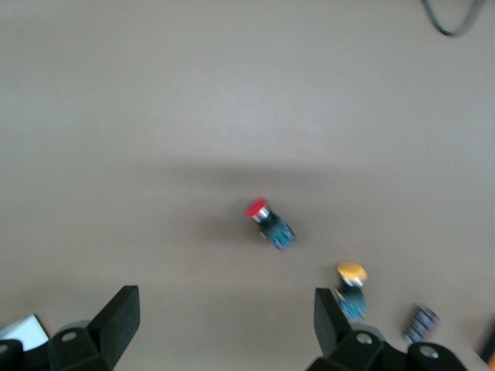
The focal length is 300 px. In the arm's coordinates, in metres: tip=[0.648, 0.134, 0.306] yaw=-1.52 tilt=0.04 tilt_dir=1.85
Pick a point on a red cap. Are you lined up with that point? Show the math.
Red cap: pixel (251, 212)
Going straight down, the gripper lands at: (247, 200)
Offset right in the image ≈ 0.007 m
Offset up in the image ≈ -0.014 m
Image right, in the arm's axes = (cos(yaw), sin(yaw)) = (cos(-1.52), sin(-1.52)) = (0.051, -0.999)
Image up, in the arm's axes = (-sin(yaw), cos(yaw)) = (0.999, 0.051)
Move = offset right * image right + offset up * image up = 0.007 * (0.051, -0.999) + (-0.014) * (0.999, 0.051) = (-0.014, -0.008) m
Goal = tip + move = (0.648, 0.134) + (-0.014, -0.008) = (0.634, 0.126) m
Length of the move = sqrt((-0.014)^2 + (-0.008)^2) = 0.016 m
Lined up (within 0.02 m)? 0.016 < 0.02, so yes
